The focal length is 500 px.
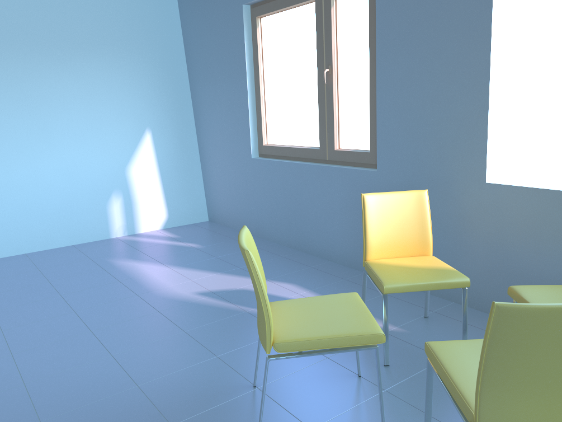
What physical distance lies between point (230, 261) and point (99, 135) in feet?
6.02

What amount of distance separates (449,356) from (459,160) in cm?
143

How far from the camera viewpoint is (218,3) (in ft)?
14.4

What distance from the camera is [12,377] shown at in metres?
2.26

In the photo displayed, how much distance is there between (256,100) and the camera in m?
4.23

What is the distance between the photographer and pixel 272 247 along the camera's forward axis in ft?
13.5

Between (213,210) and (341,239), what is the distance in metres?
1.92

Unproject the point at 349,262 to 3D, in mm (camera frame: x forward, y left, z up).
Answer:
(3528, -485, -364)

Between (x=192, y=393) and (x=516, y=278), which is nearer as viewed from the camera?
(x=192, y=393)

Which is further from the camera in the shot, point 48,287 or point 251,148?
point 251,148

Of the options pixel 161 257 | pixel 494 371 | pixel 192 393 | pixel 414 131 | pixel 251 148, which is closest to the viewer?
pixel 494 371

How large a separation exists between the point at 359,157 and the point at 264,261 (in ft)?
3.52

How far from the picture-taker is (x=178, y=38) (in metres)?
5.00

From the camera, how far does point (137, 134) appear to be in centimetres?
477

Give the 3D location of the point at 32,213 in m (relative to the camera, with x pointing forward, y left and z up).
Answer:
(4.29, 2.15, -0.02)

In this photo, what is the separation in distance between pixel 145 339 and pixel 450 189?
183 centimetres

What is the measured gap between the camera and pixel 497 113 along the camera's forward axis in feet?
8.35

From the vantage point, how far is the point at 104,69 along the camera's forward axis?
4.58 metres

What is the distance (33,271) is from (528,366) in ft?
11.8

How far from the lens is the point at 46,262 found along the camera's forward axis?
400cm

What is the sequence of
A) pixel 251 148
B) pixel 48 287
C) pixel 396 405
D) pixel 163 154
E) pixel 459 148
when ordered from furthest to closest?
1. pixel 163 154
2. pixel 251 148
3. pixel 48 287
4. pixel 459 148
5. pixel 396 405

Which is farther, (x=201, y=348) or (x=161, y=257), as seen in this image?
(x=161, y=257)

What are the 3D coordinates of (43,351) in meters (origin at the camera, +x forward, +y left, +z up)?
(2.50, 1.20, -0.71)
